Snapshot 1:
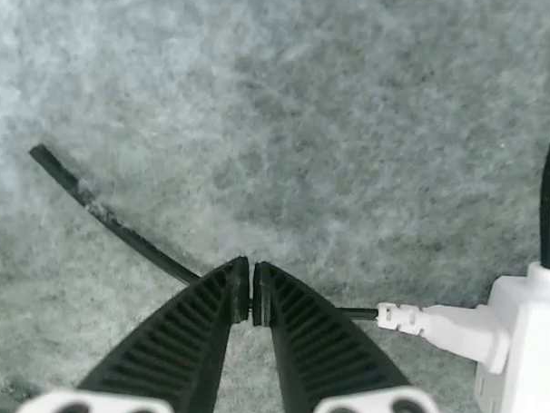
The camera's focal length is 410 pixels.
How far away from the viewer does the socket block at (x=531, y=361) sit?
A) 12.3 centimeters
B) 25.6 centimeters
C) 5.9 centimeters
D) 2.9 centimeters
A) 12.3 centimeters
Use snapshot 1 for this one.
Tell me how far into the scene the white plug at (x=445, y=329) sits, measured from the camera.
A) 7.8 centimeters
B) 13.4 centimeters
B) 13.4 centimeters
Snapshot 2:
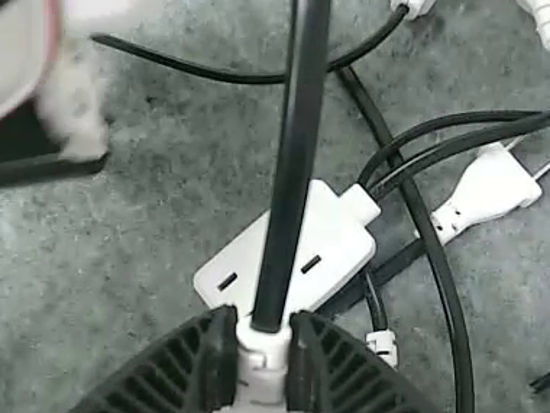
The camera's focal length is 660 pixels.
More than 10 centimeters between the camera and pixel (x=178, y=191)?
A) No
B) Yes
B) Yes
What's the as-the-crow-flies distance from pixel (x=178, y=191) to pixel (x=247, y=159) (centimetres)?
2.5 centimeters
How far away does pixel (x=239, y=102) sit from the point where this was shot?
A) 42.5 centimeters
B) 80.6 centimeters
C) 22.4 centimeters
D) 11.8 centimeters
C) 22.4 centimeters
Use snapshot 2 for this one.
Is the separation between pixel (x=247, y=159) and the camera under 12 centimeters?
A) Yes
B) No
B) No
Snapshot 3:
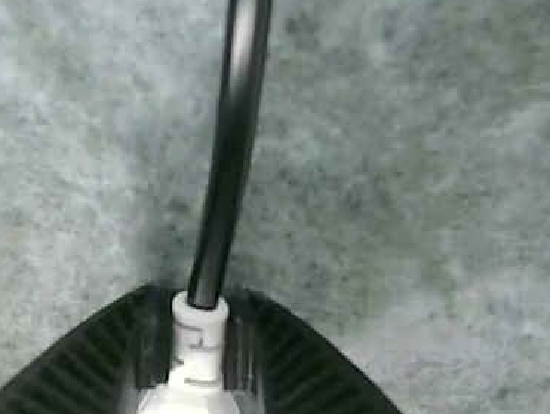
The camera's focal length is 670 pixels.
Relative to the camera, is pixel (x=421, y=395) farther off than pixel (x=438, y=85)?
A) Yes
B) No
A) Yes
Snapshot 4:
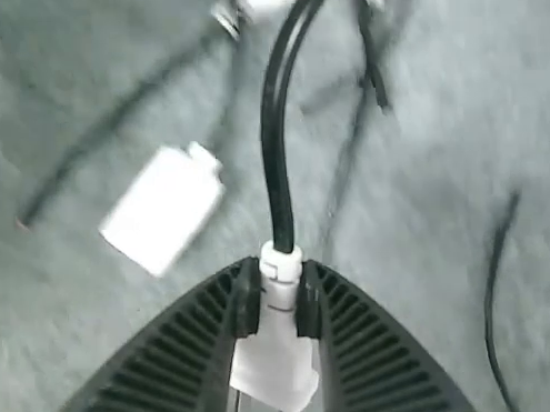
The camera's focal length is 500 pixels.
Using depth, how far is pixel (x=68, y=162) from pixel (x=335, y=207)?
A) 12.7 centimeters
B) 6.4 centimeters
A) 12.7 centimeters
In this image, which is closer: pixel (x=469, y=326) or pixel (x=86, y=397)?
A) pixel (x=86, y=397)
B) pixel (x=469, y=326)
A) pixel (x=86, y=397)
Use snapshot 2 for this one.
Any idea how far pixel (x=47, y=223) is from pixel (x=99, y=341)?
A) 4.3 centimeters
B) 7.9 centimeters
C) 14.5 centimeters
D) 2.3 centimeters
A) 4.3 centimeters
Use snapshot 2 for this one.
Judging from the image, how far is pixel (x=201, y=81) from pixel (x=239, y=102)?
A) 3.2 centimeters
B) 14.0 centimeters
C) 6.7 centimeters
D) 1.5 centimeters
D) 1.5 centimeters
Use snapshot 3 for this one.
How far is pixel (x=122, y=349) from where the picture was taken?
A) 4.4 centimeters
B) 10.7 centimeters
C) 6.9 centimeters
B) 10.7 centimeters
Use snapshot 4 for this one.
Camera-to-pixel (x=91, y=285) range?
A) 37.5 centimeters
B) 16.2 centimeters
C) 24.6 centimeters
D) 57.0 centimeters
C) 24.6 centimeters
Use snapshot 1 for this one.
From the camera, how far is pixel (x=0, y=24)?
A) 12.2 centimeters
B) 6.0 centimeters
A) 12.2 centimeters
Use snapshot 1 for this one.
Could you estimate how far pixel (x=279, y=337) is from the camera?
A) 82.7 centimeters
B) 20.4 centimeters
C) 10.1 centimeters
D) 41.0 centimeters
C) 10.1 centimeters
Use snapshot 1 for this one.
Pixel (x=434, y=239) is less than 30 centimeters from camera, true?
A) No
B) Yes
B) Yes
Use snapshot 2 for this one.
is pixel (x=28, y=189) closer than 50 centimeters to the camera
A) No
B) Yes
B) Yes
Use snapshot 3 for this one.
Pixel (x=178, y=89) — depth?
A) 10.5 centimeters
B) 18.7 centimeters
A) 10.5 centimeters
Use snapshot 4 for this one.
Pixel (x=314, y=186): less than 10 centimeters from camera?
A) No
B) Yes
A) No
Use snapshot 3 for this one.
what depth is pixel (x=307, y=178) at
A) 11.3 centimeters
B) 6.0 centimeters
A) 11.3 centimeters
